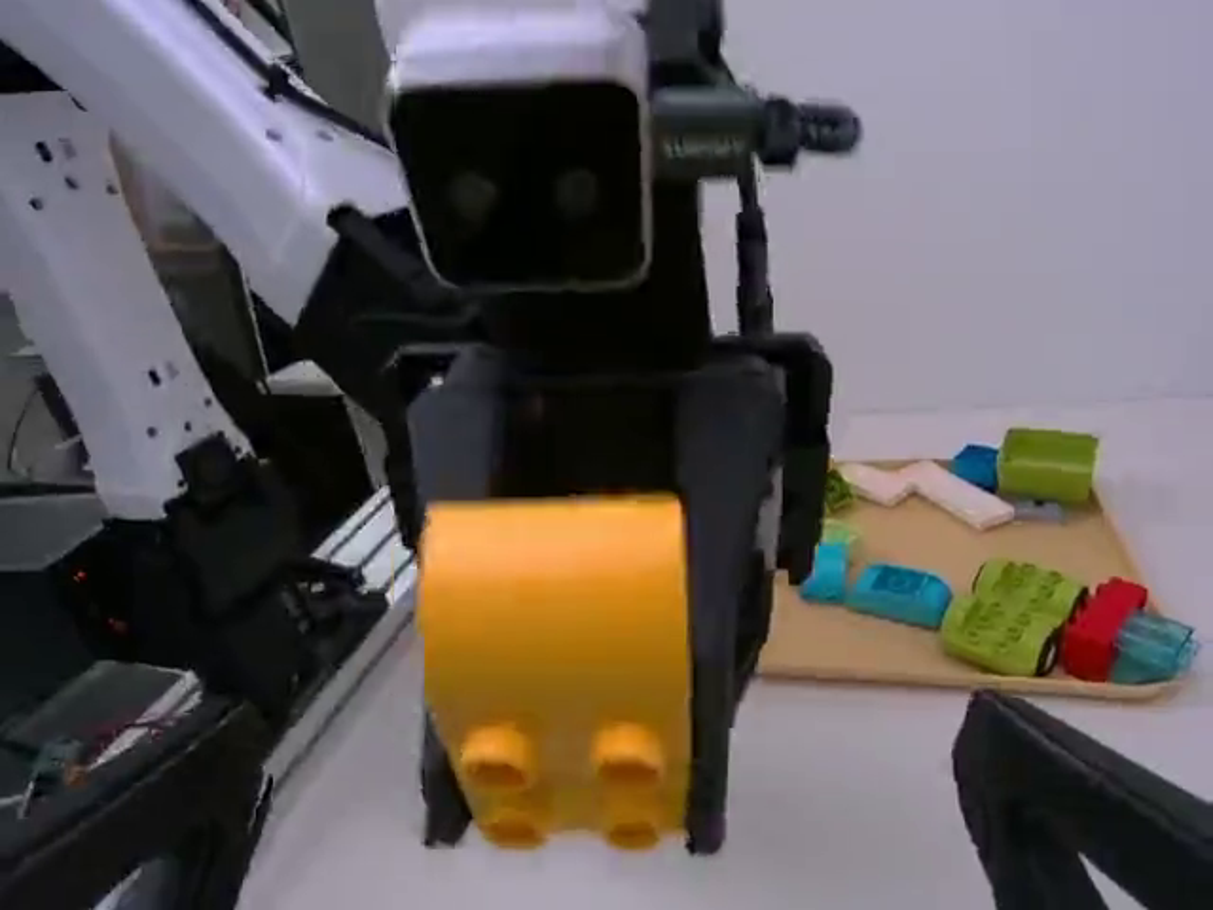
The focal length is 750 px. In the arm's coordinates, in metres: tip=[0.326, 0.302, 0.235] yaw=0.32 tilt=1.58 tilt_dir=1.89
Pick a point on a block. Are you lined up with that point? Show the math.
Block: at (556, 655)
Going straight down, the gripper lands at: (614, 736)
Offset right in the picture: about -0.004 m
Offset up in the picture: about -0.004 m
Picture right, in the arm's axes = (cos(yaw), sin(yaw)) = (cos(0.32), sin(0.32)) = (0.949, 0.315)
Picture up, in the arm's axes = (-sin(yaw), cos(yaw)) = (-0.315, 0.949)
Move = offset right * picture right + offset up * picture up = -0.004 * (0.949, 0.315) + (-0.004) * (-0.315, 0.949) = (-0.003, -0.005) m
New position = tip + move = (0.326, 0.302) + (-0.003, -0.005) = (0.323, 0.297) m
Distance to move = sqrt((-0.003)^2 + (-0.005)^2) = 0.006 m
Lined up (within 0.02 m)? 0.006 < 0.02, so yes
